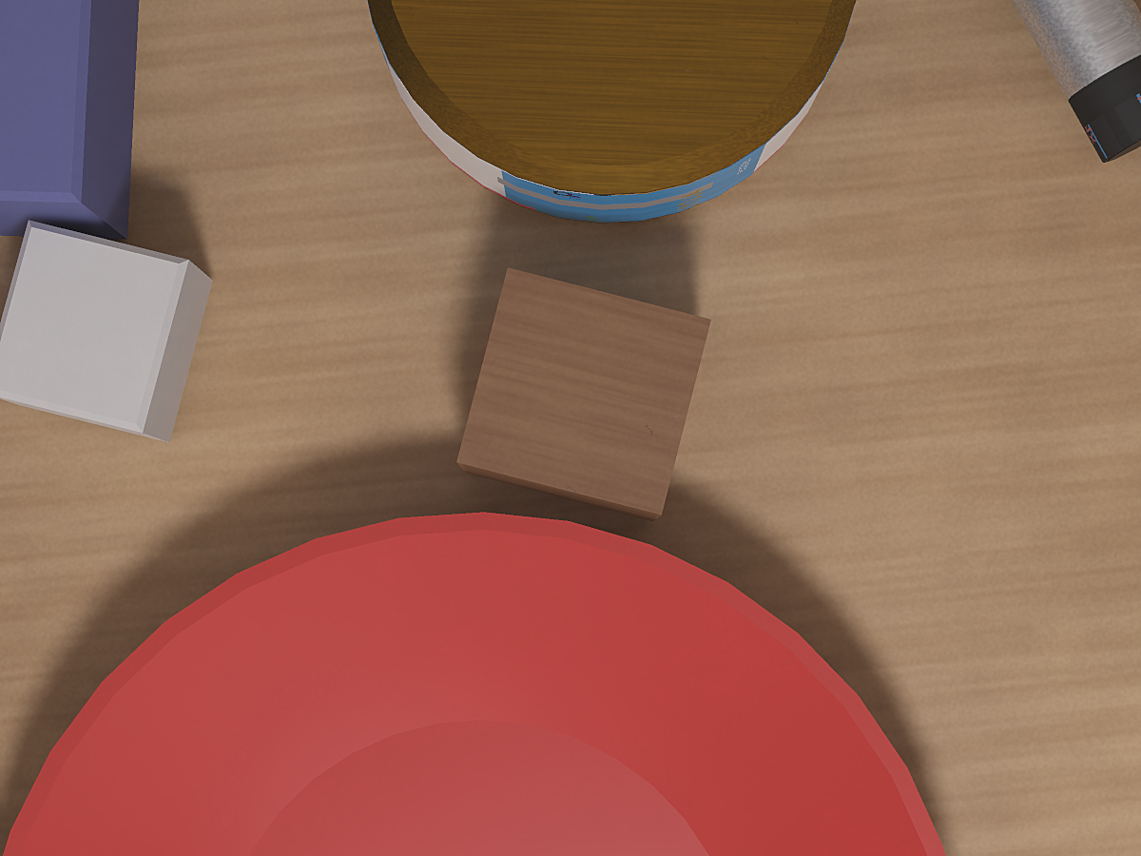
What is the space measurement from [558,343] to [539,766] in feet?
0.253

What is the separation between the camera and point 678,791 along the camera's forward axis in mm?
357

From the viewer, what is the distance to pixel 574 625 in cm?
35.0

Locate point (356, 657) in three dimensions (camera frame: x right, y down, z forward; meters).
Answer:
(-0.037, 0.040, 0.352)

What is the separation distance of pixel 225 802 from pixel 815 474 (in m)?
0.120

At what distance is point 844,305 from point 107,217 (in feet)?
0.436

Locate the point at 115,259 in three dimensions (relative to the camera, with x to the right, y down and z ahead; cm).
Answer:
(-7.8, -2.9, 34.4)

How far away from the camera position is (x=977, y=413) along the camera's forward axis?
1.205 feet

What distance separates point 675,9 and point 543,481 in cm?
8.2

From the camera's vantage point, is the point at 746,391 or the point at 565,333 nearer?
the point at 565,333

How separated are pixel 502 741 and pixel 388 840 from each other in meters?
0.027

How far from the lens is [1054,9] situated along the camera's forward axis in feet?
1.171

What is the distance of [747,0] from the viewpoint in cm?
33.8

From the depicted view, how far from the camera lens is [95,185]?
0.343 m

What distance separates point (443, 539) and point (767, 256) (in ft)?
0.267

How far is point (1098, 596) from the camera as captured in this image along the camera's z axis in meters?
0.365

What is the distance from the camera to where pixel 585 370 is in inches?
13.25

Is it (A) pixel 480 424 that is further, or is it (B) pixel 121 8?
(B) pixel 121 8

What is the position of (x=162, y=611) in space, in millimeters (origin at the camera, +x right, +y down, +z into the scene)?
(-74, 33, 364)

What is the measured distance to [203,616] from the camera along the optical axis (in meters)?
0.340

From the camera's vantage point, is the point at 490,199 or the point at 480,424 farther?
the point at 490,199
